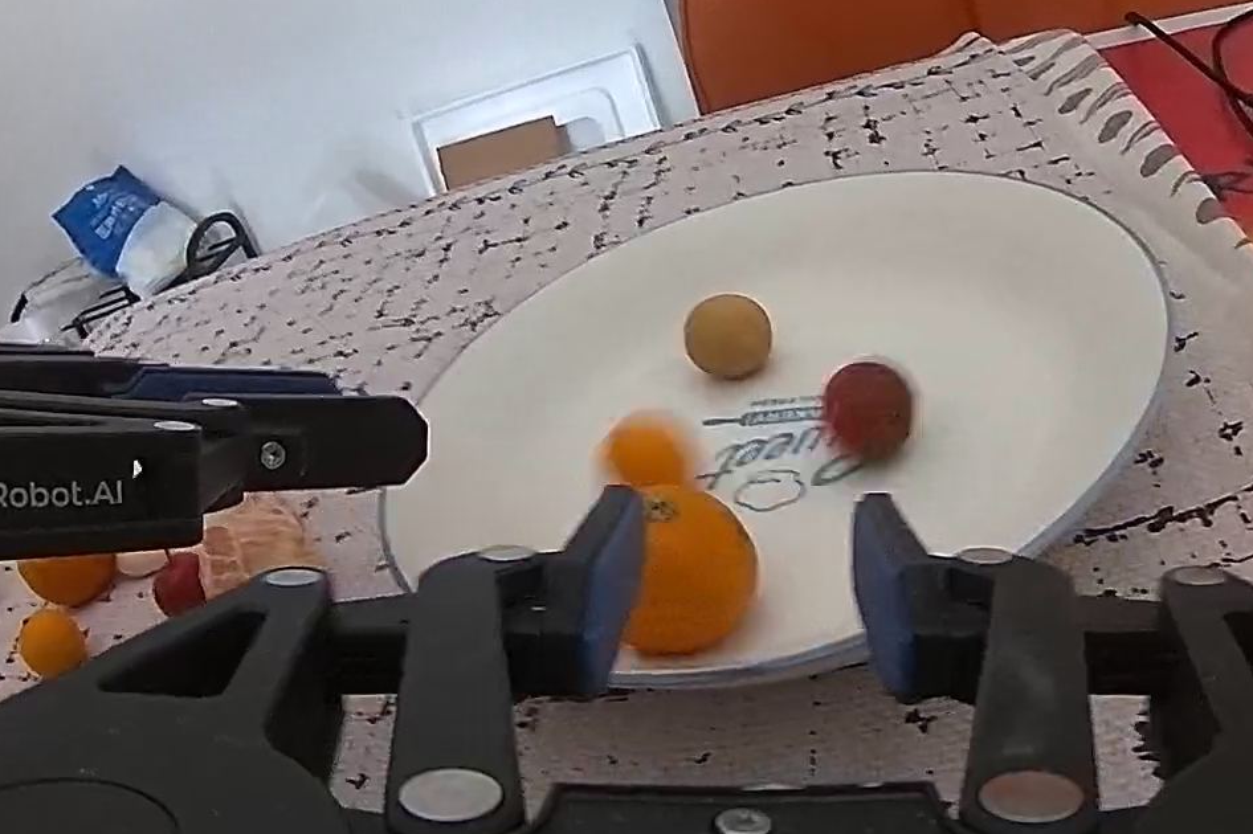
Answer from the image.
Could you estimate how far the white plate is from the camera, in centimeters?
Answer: about 26.9 centimeters
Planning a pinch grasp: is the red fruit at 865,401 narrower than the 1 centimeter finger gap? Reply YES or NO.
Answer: NO
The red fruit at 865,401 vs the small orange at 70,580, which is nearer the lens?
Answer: the red fruit
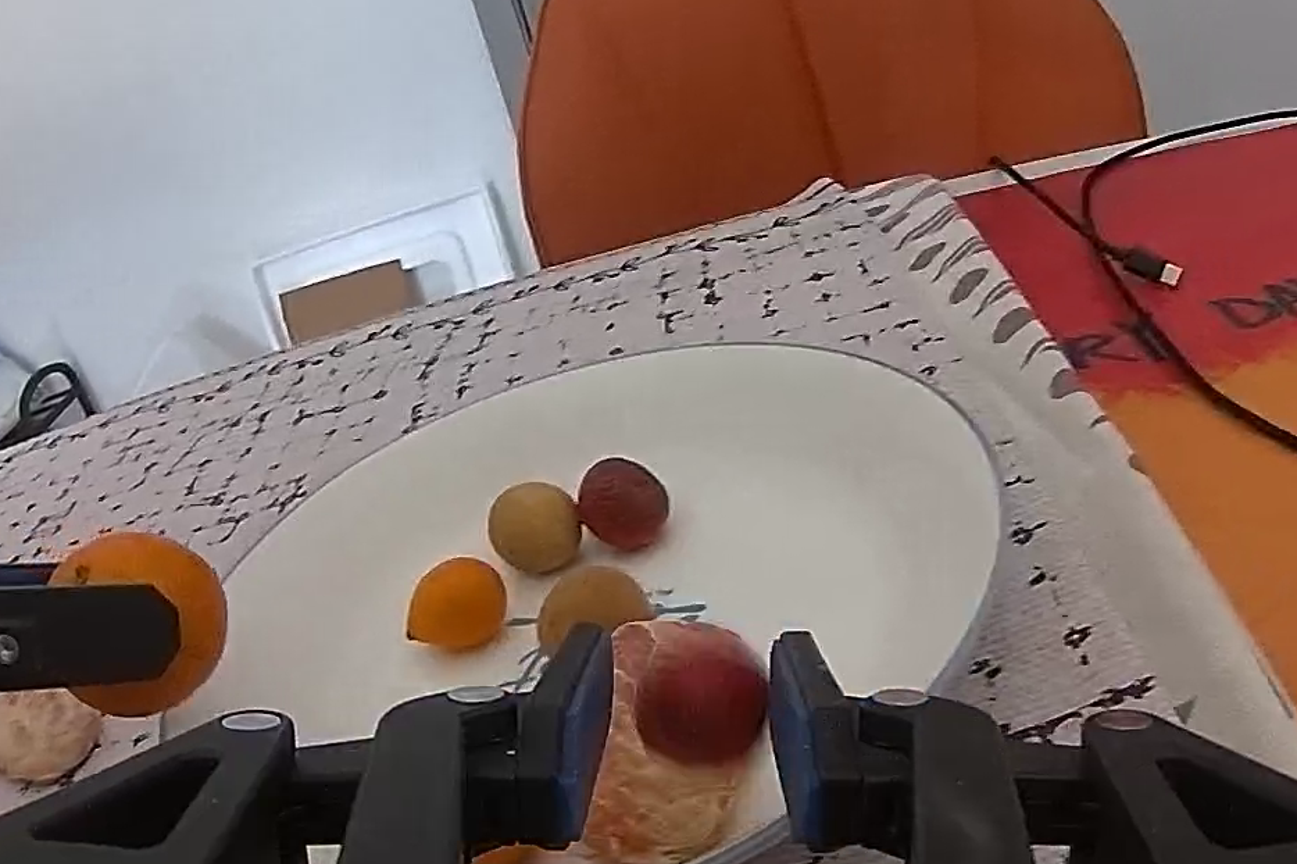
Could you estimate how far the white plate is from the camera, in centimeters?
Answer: about 27.1 centimeters
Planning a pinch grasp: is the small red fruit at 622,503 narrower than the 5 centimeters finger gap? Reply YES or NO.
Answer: YES
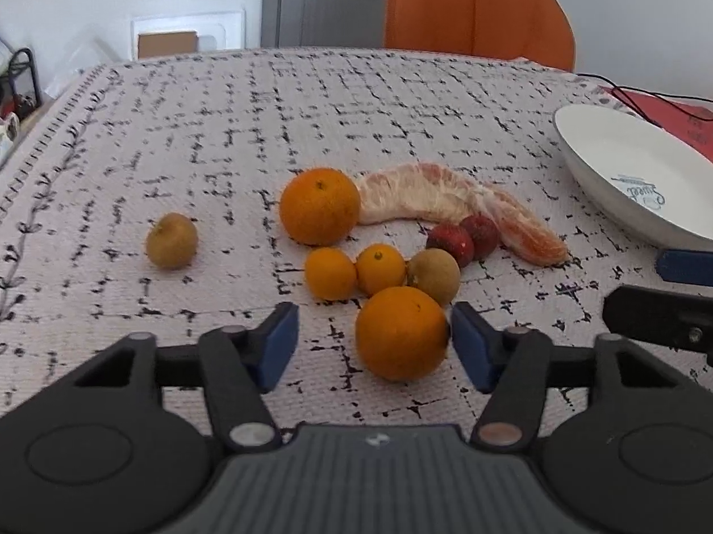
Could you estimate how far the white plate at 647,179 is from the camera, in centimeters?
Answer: about 33.7 centimeters
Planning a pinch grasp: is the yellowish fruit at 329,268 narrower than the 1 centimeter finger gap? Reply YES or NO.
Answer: NO
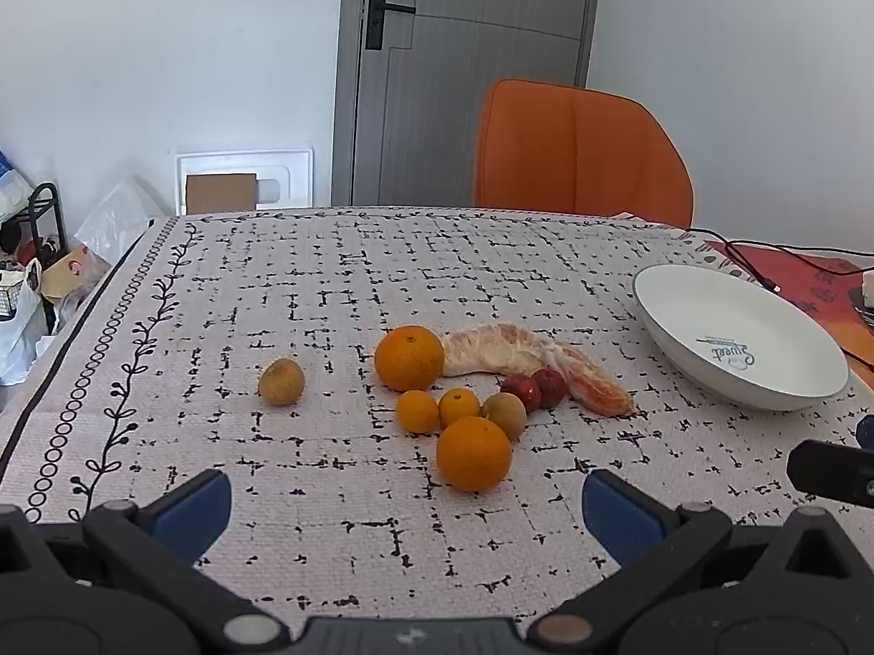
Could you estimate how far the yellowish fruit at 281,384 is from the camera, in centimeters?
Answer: about 29.5 centimeters
